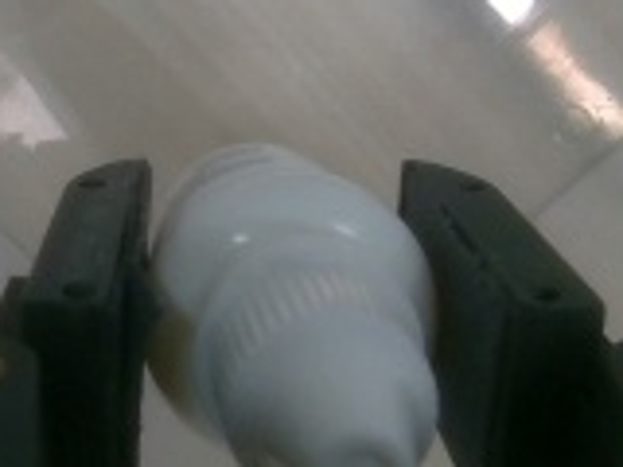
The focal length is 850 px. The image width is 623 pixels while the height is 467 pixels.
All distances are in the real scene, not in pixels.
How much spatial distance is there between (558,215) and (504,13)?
1.60 inches

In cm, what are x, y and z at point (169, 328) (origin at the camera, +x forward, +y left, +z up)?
(8.7, 1.5, -1.0)

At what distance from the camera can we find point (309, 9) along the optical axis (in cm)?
15.0

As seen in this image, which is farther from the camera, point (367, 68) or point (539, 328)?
point (367, 68)

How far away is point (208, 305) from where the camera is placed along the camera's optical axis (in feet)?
0.270

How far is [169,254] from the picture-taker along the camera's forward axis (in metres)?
0.089

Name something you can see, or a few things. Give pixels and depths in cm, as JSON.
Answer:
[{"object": "small white ribbed-capped bottle", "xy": [297, 328], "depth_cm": 7.6}]

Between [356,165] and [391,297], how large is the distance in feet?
0.261

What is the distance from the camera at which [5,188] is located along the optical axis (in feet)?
0.501

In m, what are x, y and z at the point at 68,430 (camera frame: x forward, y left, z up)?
(0.075, 0.022, -0.018)

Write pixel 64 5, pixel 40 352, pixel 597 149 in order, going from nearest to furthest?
1. pixel 40 352
2. pixel 64 5
3. pixel 597 149

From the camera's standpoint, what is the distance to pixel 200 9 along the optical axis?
14.7cm

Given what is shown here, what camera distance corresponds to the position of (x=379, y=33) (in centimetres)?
15.3

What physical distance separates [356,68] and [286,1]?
0.058ft

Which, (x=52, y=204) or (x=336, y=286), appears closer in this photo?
(x=336, y=286)

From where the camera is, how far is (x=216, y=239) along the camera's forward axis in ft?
0.284

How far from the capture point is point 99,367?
7.4 cm
